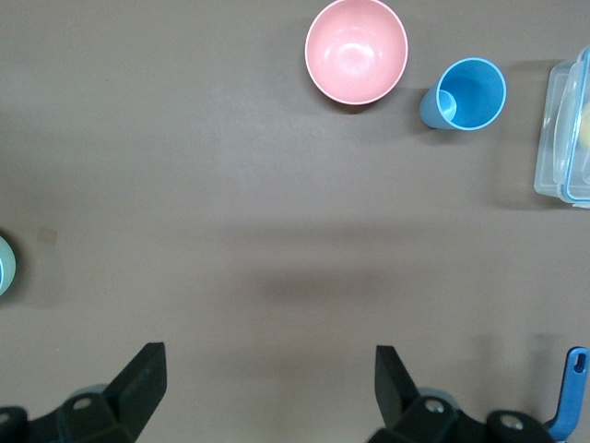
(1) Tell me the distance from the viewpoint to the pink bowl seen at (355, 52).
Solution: approx. 0.502 m
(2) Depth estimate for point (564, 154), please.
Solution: approx. 0.476 m
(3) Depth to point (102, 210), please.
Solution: approx. 0.553 m
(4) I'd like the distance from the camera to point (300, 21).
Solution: approx. 0.510 m
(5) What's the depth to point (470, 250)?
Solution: approx. 0.556 m
